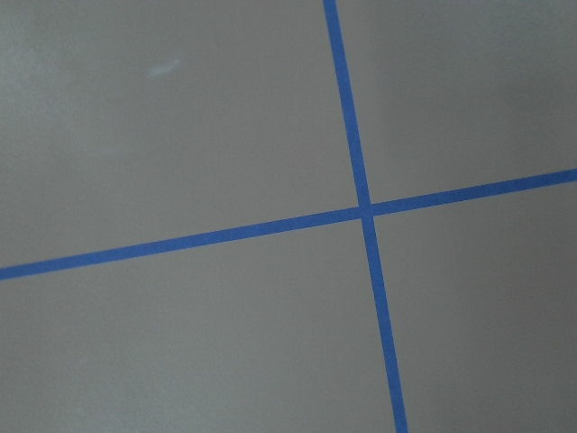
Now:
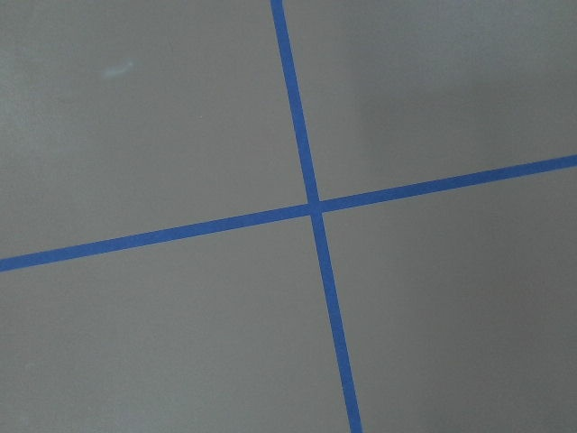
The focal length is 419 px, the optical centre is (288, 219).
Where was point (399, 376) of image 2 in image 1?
[449, 383]
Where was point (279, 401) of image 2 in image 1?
[326, 404]
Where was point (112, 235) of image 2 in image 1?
[161, 237]
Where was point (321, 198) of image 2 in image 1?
[372, 201]
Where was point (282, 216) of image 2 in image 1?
[332, 219]
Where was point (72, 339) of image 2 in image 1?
[124, 338]
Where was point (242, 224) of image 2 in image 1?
[291, 227]
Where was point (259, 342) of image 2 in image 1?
[306, 345]
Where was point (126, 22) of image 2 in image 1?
[172, 16]
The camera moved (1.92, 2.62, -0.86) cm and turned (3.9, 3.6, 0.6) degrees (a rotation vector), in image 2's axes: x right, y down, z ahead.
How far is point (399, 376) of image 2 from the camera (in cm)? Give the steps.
Match in image 1: (449, 383)
Lens distortion: small
With the camera's turn undone = (449, 383) rotated by (-3.9, -3.6, -0.6) degrees = (425, 411)
Shift in y = 411 − 376 = 35 px
Pixels from centre = 411 − 219 = 192 px
Depth = (focal length × move down − pixels from centre × move ahead) ÷ shift = (419 × 2.62 − 192 × (-0.86)) ÷ 35 = (1097.78 − (-165.12)) ÷ 35 = 1262.9 ÷ 35 = 36.1 cm
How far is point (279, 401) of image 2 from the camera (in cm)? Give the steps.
Match in image 1: (326, 404)
Lens distortion: small
With the camera's turn undone = (326, 404) rotated by (-3.9, -3.6, -0.6) degrees = (303, 438)
Shift in y = 438 − 401 = 37 px
Pixels from centre = 438 − 219 = 219 px
Depth = (focal length × move down − pixels from centre × move ahead) ÷ shift = (419 × 2.62 − 219 × (-0.86)) ÷ 37 = (1097.78 − (-188.34)) ÷ 37 = 1286.12 ÷ 37 = 34.8 cm
